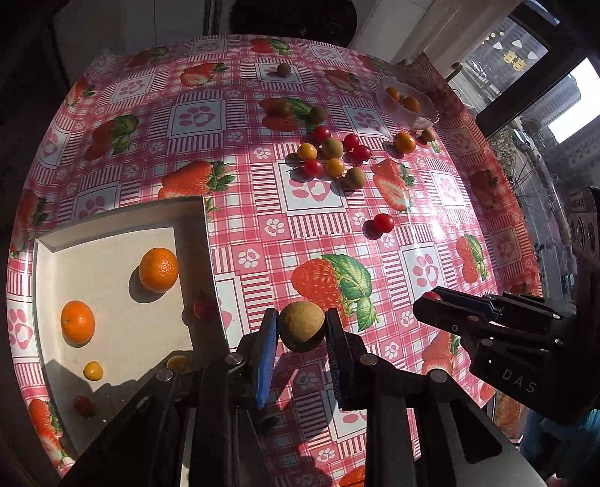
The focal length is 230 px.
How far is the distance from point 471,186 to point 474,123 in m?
0.153

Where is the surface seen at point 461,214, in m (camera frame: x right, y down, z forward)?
(0.274, -0.071, 0.326)

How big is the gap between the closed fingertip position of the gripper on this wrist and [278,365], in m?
0.093

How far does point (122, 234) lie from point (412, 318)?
0.332m

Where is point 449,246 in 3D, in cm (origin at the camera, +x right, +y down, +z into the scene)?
(22.0, -1.4, 29.4)

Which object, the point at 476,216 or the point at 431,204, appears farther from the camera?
the point at 476,216

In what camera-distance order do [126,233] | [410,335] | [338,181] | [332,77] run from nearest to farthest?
[126,233] < [410,335] < [338,181] < [332,77]

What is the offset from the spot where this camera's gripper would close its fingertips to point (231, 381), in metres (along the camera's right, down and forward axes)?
(-0.022, 0.006, -0.067)

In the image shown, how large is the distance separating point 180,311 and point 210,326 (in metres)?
0.030

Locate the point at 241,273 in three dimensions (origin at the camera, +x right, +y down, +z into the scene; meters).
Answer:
(-0.056, 0.016, 0.208)

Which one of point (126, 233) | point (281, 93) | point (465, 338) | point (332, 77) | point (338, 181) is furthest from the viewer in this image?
point (332, 77)

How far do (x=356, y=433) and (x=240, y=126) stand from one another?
1.262 feet

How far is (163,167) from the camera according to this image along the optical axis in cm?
21.4

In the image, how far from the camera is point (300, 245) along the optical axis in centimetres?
23.2

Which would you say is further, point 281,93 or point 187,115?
point 281,93

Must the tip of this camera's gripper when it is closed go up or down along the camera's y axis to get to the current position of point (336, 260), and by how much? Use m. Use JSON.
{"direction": "up", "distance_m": 0.030}

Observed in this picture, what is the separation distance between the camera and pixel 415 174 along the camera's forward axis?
0.315 meters

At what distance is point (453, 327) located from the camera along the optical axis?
0.119 meters

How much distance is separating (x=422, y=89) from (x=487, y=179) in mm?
288

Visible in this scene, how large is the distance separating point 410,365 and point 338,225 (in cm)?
18.5

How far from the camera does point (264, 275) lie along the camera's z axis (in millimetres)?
213

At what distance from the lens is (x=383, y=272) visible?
9.84 inches

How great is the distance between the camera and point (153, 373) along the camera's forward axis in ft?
0.516

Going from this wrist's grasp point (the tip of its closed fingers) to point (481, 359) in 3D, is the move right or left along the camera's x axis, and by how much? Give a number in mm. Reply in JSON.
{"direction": "right", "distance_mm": 85}

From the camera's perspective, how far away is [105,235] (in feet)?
0.572

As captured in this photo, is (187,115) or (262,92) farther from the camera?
(262,92)

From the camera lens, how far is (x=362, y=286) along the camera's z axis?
23.7cm
